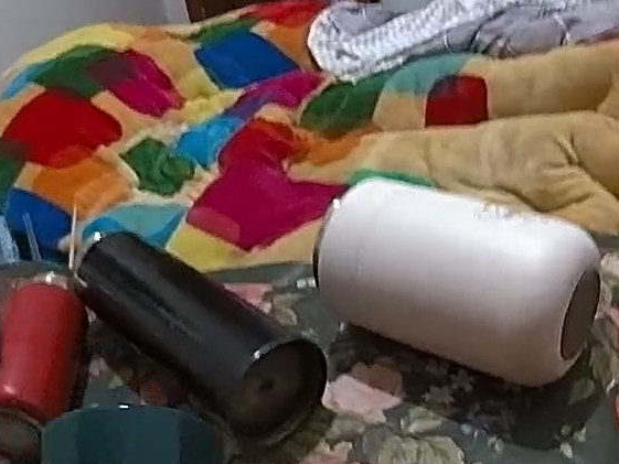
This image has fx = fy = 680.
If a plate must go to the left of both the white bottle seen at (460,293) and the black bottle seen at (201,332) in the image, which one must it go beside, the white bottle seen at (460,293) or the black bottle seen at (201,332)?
the black bottle
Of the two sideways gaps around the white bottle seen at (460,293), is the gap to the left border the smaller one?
no
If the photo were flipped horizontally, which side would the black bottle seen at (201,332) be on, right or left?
right
